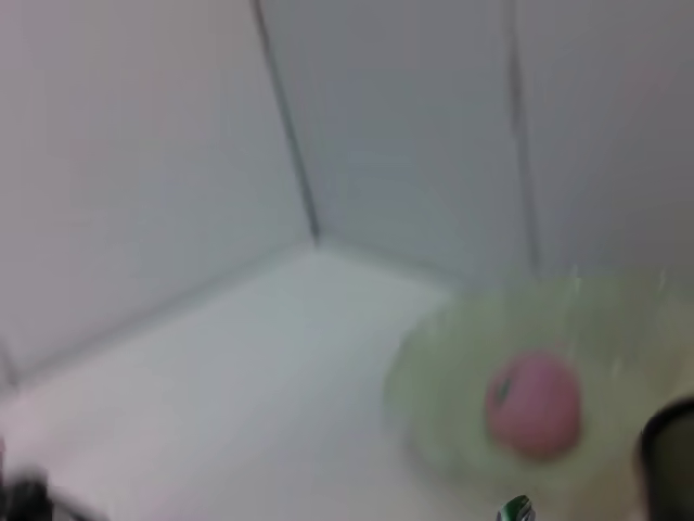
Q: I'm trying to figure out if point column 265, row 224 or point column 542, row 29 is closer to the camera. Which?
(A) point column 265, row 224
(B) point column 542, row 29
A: B
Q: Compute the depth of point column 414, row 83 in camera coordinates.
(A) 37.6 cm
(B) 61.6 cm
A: B
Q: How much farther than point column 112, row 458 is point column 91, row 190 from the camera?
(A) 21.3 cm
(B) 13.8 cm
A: A
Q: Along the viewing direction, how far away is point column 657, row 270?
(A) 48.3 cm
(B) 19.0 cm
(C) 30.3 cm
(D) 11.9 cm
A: A
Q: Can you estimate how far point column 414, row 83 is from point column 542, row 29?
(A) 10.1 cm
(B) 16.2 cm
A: B
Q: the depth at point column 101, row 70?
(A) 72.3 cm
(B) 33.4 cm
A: A
